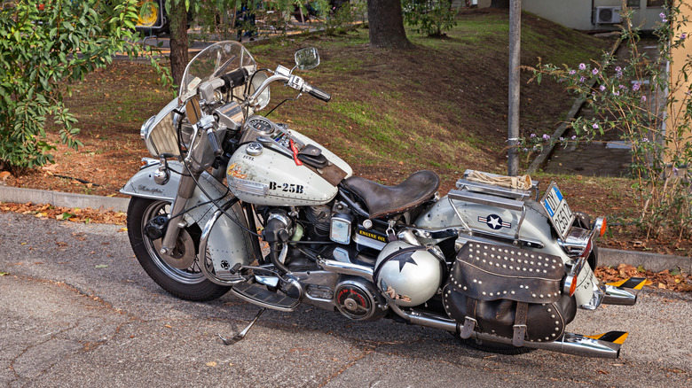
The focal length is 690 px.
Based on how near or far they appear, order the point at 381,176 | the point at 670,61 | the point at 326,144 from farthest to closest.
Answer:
the point at 326,144, the point at 381,176, the point at 670,61

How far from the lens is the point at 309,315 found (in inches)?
181

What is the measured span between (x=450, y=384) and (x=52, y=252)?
12.5 ft

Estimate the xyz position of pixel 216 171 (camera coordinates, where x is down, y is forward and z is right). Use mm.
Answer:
(-145, 4406, -826)

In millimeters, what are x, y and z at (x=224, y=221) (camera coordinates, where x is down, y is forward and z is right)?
(175, 4316, -764)

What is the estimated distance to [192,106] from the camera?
4.01 meters

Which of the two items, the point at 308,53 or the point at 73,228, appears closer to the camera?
the point at 308,53

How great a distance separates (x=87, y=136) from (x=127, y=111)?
1.42 metres

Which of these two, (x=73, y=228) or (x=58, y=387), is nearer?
(x=58, y=387)

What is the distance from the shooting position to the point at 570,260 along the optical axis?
3.48 m

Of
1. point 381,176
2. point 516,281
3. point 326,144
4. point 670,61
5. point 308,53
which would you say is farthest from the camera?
point 326,144

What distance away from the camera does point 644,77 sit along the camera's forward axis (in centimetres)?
625

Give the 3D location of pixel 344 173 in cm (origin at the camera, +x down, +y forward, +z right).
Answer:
(-12, 401, -1)

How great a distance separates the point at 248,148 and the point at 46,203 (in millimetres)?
4209

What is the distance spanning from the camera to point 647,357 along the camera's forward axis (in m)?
3.96

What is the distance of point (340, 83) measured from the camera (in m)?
12.8

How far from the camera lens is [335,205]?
3953 millimetres

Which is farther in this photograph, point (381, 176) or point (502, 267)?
point (381, 176)

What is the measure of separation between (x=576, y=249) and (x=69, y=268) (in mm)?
3919

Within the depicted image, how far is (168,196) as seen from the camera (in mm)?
4512

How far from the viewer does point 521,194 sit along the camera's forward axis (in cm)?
357

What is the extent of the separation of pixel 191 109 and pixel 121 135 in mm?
6020

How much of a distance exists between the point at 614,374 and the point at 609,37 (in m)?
23.3
